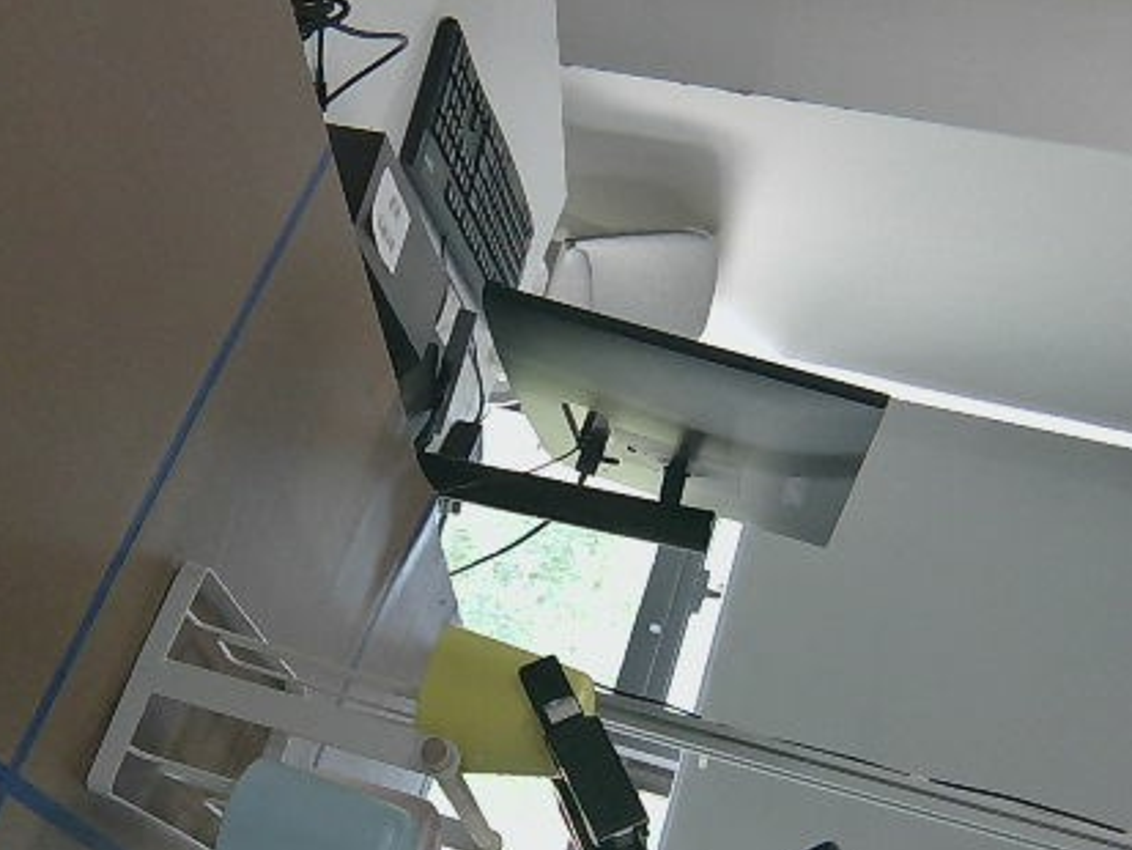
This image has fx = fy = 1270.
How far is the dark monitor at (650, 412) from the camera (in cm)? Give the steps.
Physical size ≈ 31.0 cm
Edges: (509, 373), (857, 471)
Size in pixels = √((857 − 509)² + (471 − 373)²) = 362 px
Depth = focal length × physical size / size in pixels = 1270 × 31.0 / 362 = 108.8 cm
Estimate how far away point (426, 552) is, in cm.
113.6
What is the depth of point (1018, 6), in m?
2.144
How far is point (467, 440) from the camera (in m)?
1.463
